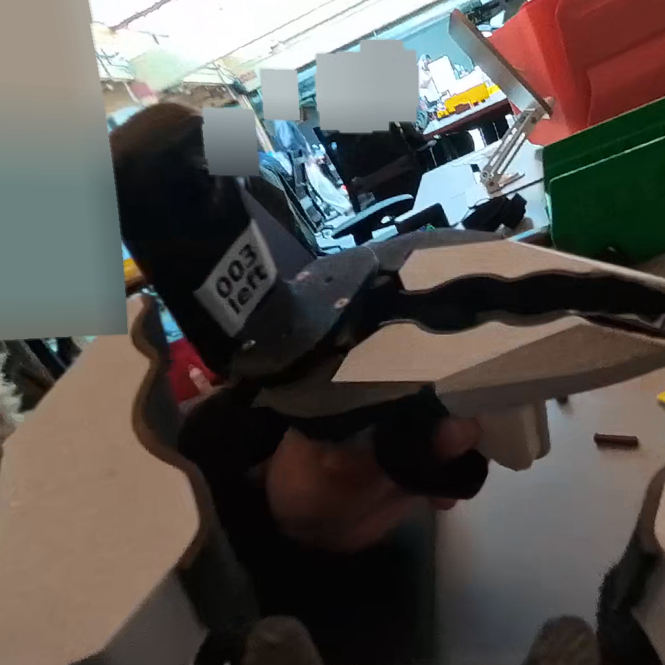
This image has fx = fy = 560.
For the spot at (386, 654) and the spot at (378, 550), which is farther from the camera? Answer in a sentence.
The spot at (378, 550) is more distant.
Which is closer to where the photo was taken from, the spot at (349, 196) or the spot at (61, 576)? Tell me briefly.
Going with the spot at (61, 576).
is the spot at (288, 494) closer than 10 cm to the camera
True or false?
False.
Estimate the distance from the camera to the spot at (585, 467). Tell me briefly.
28.3 cm or so.
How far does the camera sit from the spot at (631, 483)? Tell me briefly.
Close to 25.5 cm.
